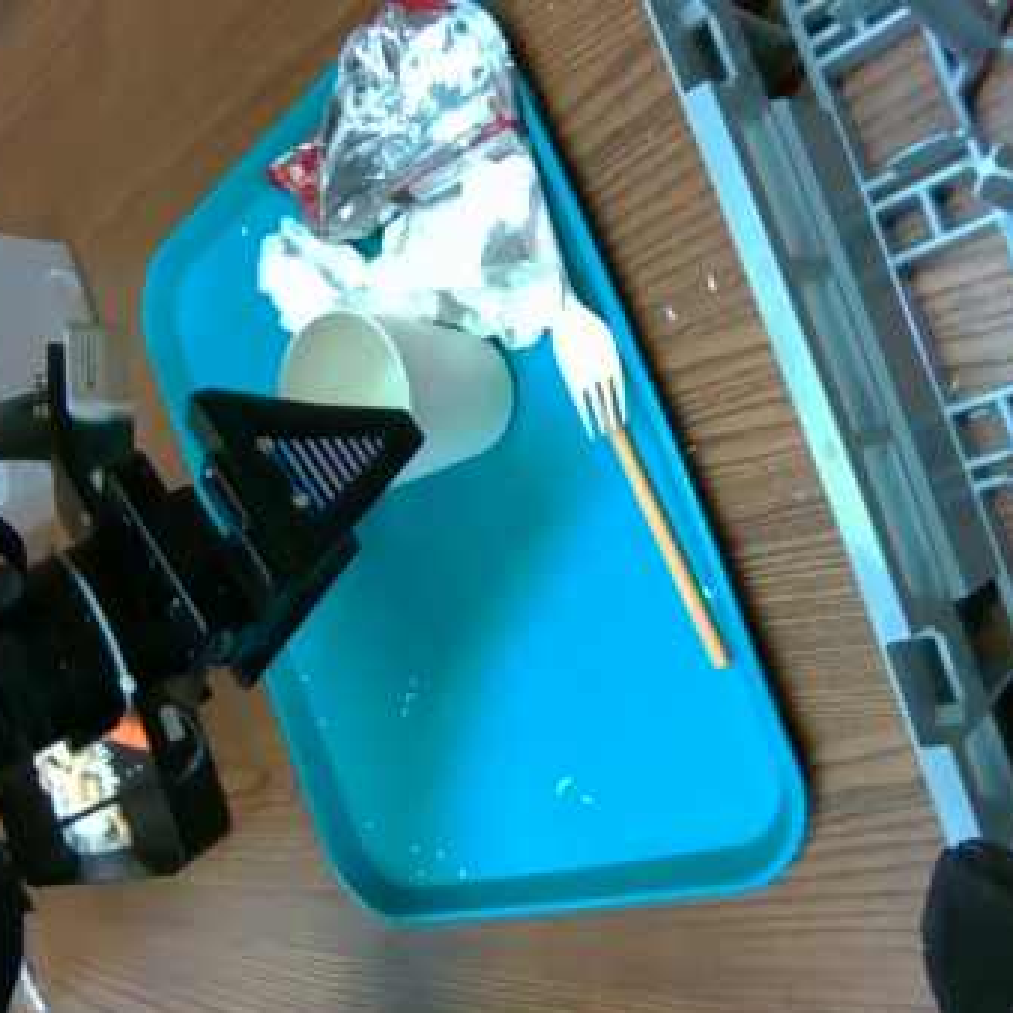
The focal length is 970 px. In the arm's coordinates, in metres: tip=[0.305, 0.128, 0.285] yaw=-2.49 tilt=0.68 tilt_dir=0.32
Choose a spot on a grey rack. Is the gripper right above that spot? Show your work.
Grey rack: pixel (990, 646)
Where the gripper would land: (1007, 494)
Offset right in the picture ≈ 0.004 m
Offset up in the picture ≈ -0.044 m
Picture right, in the arm's axes = (cos(yaw), sin(yaw)) = (cos(-2.49), sin(-2.49)) = (-0.795, -0.606)
Picture up, in the arm's axes = (-sin(yaw), cos(yaw)) = (0.606, -0.795)
Move = offset right × picture right + offset up × picture up = 0.004 × (-0.795, -0.606) + (-0.044) × (0.606, -0.795) = (-0.030, 0.033) m
Goal = tip + move = (0.305, 0.128) + (-0.030, 0.033) = (0.275, 0.161) m
Length of the move = √((-0.030)² + 0.033²) = 0.045 m
Lined up (within 0.02 m)? 0.045 ≥ 0.02, so no
